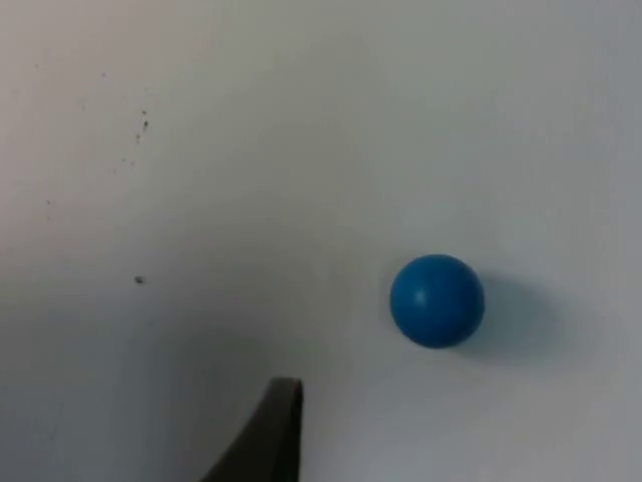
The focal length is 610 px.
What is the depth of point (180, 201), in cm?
30.8
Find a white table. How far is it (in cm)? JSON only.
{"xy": [252, 151], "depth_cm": 31.2}
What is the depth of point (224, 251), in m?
0.305
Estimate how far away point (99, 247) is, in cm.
30.4
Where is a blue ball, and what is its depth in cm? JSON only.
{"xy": [438, 299], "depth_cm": 26.2}
